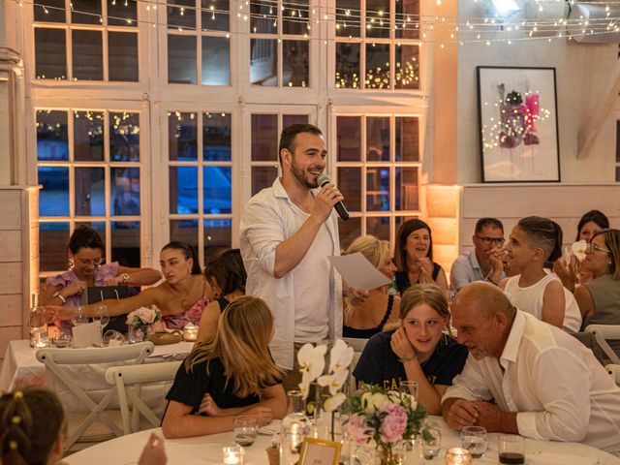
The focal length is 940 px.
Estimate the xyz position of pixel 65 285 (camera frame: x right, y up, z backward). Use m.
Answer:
(-1.56, -0.34, -5.98)

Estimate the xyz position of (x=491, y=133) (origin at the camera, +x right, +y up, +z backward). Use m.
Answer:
(1.41, 0.77, -7.23)

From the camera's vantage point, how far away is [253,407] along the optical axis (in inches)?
130

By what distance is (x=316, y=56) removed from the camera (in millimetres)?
7348

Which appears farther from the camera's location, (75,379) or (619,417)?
(75,379)

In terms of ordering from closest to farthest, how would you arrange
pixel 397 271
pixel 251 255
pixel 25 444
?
pixel 25 444 → pixel 251 255 → pixel 397 271

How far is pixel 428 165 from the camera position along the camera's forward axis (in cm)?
766

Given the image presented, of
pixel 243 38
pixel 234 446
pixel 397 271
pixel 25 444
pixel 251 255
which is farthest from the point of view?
pixel 243 38

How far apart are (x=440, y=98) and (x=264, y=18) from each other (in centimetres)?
155

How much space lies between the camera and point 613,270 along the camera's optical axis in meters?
5.20

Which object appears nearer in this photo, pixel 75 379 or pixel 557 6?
pixel 75 379

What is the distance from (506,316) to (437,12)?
186 inches

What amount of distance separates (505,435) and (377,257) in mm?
2224

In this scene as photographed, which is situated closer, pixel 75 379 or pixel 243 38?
pixel 75 379

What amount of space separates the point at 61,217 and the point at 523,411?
4.57m

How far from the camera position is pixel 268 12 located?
7.28m

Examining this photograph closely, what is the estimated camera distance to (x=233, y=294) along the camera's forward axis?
4.34 meters

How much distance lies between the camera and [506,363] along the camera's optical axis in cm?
321

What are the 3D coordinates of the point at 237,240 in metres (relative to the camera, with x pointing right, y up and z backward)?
(-0.56, -0.06, -7.21)

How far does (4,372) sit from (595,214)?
4271 millimetres

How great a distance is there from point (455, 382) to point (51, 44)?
4621 millimetres

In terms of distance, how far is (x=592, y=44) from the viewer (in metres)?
7.43

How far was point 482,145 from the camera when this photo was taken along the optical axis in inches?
285
